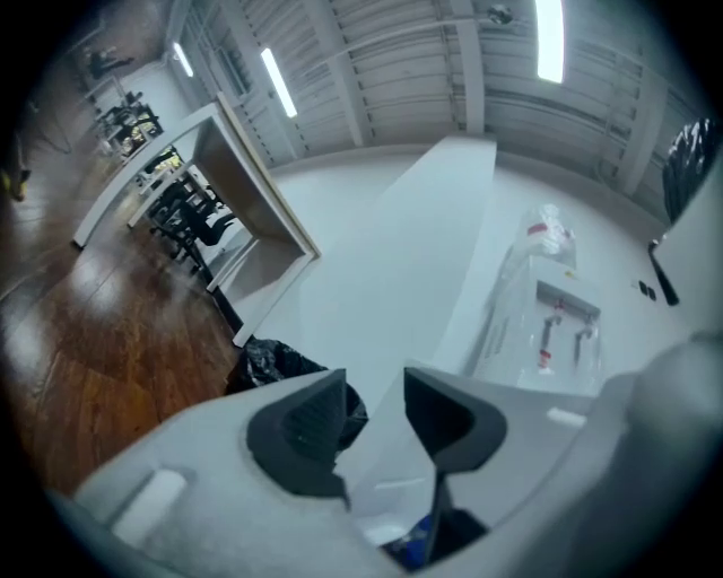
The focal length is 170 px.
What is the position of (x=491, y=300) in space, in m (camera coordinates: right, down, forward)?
(0.499, 0.052, 0.586)

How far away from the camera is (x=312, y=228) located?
1.232 m

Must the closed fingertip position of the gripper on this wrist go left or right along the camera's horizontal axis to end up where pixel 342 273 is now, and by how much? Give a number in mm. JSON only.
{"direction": "left", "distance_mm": 92}

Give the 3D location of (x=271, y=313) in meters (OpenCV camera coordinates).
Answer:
(-0.464, 0.126, 0.770)

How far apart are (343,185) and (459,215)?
4.241ft

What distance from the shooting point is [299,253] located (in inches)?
40.12

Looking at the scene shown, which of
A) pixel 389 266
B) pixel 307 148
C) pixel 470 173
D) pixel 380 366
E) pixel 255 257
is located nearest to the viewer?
pixel 380 366

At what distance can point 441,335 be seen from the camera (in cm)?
40.4

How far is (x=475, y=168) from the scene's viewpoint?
82.4 cm

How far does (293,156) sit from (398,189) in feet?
11.220

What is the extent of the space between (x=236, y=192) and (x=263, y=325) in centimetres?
80.6

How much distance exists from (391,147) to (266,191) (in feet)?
6.097

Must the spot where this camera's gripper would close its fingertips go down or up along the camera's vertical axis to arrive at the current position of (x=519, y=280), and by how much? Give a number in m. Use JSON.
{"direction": "up", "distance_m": 0.076}

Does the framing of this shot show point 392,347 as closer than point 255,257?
Yes

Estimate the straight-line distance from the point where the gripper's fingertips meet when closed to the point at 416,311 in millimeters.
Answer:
376

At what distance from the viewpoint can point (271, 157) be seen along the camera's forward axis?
3106mm

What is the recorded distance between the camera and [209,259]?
5.668 feet

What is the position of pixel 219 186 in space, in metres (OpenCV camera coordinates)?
(-0.997, -0.690, 0.845)

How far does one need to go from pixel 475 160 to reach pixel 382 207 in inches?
32.56

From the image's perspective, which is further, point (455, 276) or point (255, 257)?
point (255, 257)

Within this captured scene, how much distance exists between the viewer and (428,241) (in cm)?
58.7

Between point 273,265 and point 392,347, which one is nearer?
point 392,347

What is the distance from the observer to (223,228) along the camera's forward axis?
1.492m

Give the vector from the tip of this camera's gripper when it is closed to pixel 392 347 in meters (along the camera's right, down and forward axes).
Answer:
(0.062, 0.103, 0.322)

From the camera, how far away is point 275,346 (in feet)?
0.966

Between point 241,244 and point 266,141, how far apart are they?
3.144 m

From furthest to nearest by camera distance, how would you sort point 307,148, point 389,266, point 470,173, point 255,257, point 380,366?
point 307,148, point 255,257, point 470,173, point 389,266, point 380,366
